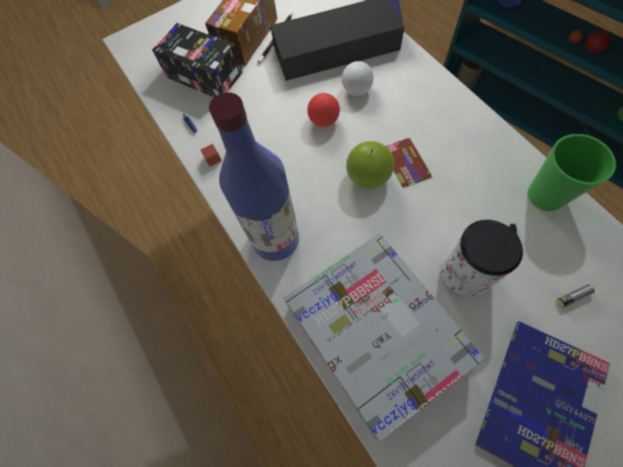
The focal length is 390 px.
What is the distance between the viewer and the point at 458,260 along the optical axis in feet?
1.624

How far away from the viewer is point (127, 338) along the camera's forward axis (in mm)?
873

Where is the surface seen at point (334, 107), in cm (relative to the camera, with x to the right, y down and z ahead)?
(3.8, -20.9, 65.3)

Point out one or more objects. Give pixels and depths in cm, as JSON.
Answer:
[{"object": "box", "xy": [242, 24], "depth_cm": 70.1}, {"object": "ball", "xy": [357, 78], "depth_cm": 67.1}, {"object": "can", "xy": [481, 258], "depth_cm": 47.1}]

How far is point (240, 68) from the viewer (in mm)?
744

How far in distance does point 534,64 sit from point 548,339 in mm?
1463

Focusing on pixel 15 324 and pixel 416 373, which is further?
pixel 15 324

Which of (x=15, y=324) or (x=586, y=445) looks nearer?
(x=586, y=445)

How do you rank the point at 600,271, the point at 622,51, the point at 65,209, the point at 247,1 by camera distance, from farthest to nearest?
1. the point at 622,51
2. the point at 65,209
3. the point at 247,1
4. the point at 600,271

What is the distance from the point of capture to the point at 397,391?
46.2 cm

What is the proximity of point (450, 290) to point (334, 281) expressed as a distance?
7.03 inches

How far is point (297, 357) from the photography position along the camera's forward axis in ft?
4.556

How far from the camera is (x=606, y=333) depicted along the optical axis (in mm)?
534

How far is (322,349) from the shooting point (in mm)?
486

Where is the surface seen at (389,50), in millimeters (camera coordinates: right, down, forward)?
(149, -349, 748)

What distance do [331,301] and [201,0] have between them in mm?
728

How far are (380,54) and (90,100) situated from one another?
170.8 cm

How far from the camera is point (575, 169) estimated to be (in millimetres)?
582
